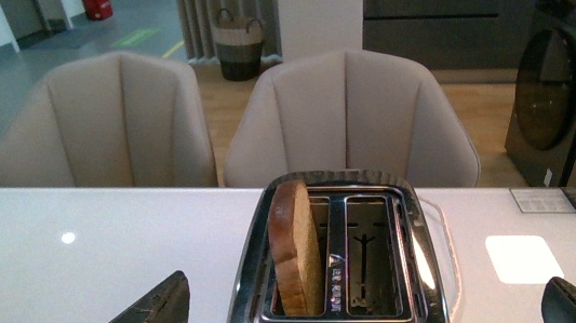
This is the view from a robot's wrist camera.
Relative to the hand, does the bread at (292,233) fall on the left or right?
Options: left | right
left
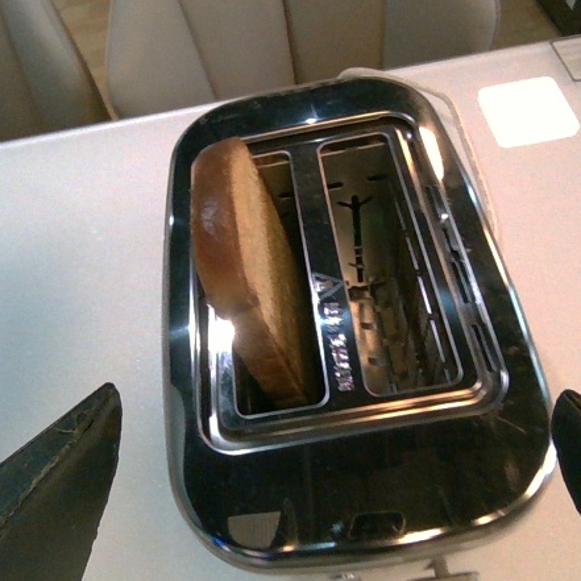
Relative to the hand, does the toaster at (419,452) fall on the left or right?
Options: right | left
right
